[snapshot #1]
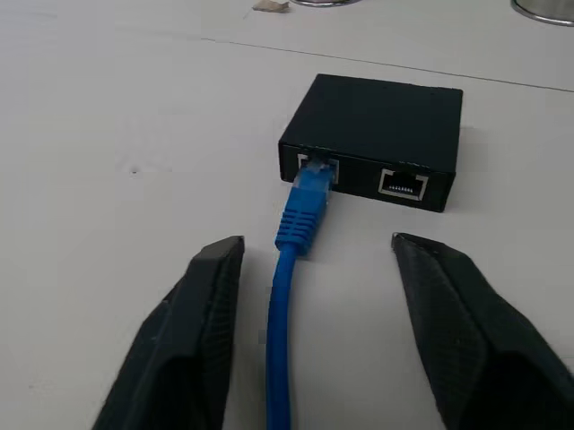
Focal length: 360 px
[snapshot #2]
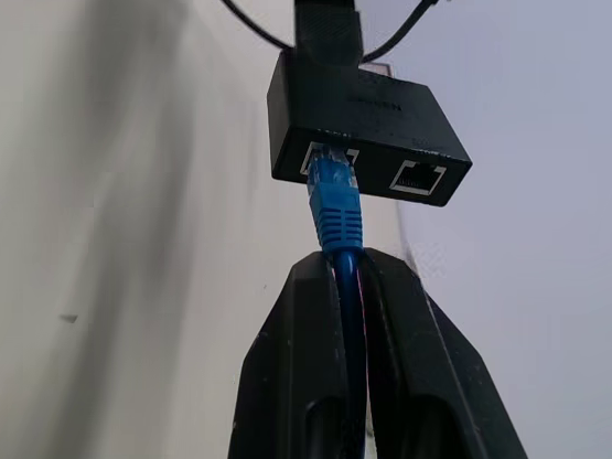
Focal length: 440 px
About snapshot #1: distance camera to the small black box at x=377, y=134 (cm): 11.9
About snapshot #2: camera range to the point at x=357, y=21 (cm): 18.0
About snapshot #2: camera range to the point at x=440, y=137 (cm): 14.5
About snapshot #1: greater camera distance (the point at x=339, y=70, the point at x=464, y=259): point at x=339, y=70
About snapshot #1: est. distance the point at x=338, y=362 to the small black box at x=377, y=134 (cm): 7.3
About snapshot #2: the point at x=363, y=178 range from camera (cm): 13.7
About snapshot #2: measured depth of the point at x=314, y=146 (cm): 12.8
